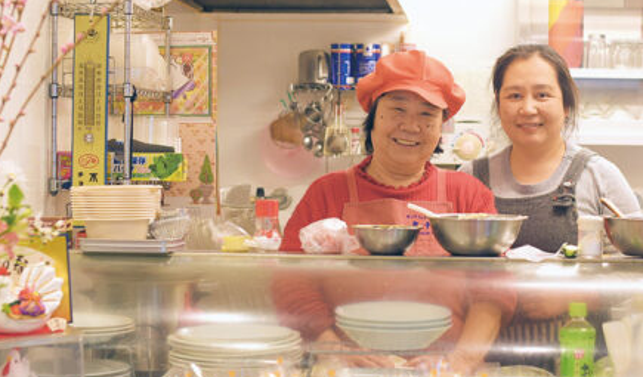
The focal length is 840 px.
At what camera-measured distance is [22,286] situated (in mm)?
1923

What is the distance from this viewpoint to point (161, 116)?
354cm

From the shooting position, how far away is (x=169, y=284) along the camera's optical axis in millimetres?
2111

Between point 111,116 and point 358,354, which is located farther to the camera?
point 111,116

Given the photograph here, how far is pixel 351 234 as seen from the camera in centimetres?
229

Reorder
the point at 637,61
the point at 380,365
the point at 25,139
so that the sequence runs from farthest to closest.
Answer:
the point at 637,61
the point at 25,139
the point at 380,365

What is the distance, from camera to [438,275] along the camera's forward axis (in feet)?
6.58

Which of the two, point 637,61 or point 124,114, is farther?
point 637,61

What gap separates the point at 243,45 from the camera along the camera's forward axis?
4.87m

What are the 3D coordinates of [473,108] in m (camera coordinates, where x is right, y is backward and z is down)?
(0.85, -4.63, -0.45)

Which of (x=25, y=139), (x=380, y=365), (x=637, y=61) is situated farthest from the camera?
(x=637, y=61)

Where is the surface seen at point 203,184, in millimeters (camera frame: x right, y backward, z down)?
(-518, -3817, -20)

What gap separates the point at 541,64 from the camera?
3.05 m

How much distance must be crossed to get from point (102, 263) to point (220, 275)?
0.31m

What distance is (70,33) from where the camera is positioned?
3.34m

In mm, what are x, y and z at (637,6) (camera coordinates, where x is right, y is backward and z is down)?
(1718, -4418, -992)

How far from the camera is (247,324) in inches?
79.5

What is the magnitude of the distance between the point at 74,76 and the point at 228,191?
173 centimetres

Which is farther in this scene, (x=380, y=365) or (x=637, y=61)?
(x=637, y=61)

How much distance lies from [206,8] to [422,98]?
2.50 meters

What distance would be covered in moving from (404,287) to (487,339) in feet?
0.75

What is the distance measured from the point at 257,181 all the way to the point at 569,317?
3.11m

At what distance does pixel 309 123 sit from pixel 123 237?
2584 mm
